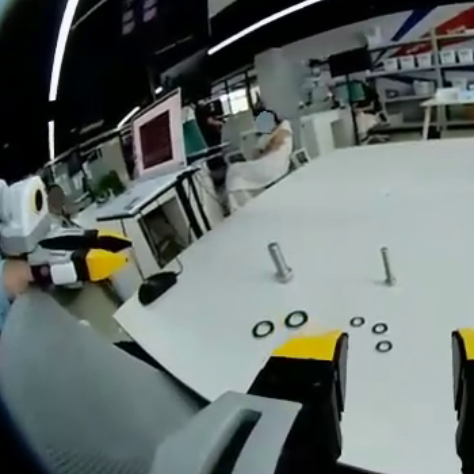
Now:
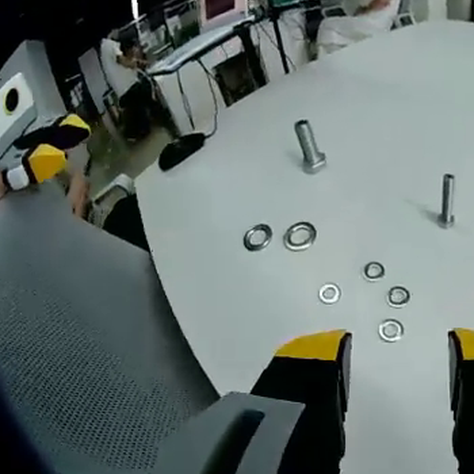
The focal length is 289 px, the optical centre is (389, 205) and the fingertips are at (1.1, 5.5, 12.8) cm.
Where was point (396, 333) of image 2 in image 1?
[386, 349]
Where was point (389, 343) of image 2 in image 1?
[386, 354]
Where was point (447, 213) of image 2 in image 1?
[390, 276]
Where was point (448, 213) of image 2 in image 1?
[391, 276]
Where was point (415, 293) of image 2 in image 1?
[391, 323]
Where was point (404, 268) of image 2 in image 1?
[378, 314]
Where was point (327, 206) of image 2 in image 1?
[307, 298]
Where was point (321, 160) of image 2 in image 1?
[290, 272]
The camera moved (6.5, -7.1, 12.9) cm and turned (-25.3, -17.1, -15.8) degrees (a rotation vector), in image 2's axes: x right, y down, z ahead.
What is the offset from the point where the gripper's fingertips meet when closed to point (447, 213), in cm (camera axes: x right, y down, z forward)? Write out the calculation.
Match in image 1: (390, 276)
Lens distortion: small
Corrected for the turn = (390, 276) rotated by (25.3, 17.1, 15.8) degrees = (477, 157)
Disparity in y = 157 − 213 = -56 px
Pixels from centre = 157 − 205 = -48 px
Depth = (focal length × move down − pixels from centre × move ahead) ÷ disparity = (289 × (-7.1) − (-48) × 12.9) ÷ (-56) = (-2051.9 − (-619.2)) ÷ (-56) = -1432.7 ÷ (-56) = 25.6 cm
Right of the camera = (x − centre x) × depth ÷ focal length = (447 − 389) × 25.6 ÷ 289 = 5.1 cm
Down from the camera = (y − centre y) × depth ÷ focal length = (213 − 205) × 25.6 ÷ 289 = 0.7 cm
Offset = (right, down, depth) − fingertips = (5.1, 0.7, 25.6) − (1.1, 5.5, 12.8) = (4.0, -4.8, 12.8) cm
Between the fingers? no
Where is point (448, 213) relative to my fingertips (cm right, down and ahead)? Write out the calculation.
Match in image 1: (391, 276)
Lens distortion: small
Corrected for the turn = (391, 276) rotated by (25.3, 17.1, 15.8) degrees = (478, 157)
Disparity in y = 157 − 213 = -56 px
Pixels from centre = 157 − 205 = -48 px
Depth = (focal length × move down − pixels from centre × move ahead) ÷ disparity = (289 × (-7.1) − (-48) × 12.9) ÷ (-56) = (-2051.9 − (-619.2)) ÷ (-56) = -1432.7 ÷ (-56) = 25.6 cm
Right of the camera ≈ 5.4 cm
Down from the camera ≈ 0.7 cm
Offset = (right, down, depth) − fingertips = (5.4, 0.7, 25.6) − (1.1, 5.5, 12.8) = (4.3, -4.8, 12.8) cm
Between the fingers? no
